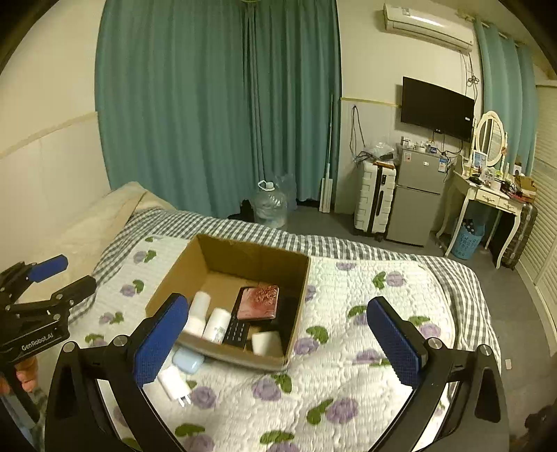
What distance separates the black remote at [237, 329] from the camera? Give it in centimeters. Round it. It's about 34 cm away.
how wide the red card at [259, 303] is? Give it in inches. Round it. Roughly 3 in.
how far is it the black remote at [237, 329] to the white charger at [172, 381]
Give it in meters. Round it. I'd say 0.15 m.
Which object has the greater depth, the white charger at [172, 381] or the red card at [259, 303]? The red card is the more distant one.
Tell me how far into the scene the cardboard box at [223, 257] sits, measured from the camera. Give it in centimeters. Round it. Depth: 41 cm.
